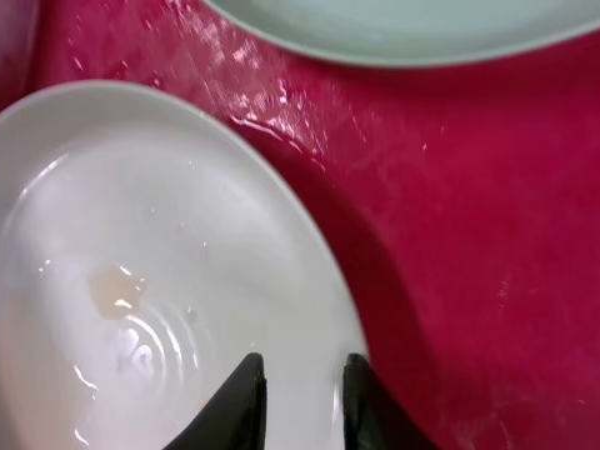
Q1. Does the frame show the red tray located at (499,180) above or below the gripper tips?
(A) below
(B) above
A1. B

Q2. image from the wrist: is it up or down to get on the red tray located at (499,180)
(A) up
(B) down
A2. A

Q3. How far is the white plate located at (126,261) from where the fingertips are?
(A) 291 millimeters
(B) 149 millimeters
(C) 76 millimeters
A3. C

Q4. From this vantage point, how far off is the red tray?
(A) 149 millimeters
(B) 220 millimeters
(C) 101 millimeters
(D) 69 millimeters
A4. C

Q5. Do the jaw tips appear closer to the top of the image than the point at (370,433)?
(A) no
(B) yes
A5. B

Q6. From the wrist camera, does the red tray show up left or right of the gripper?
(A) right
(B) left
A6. A

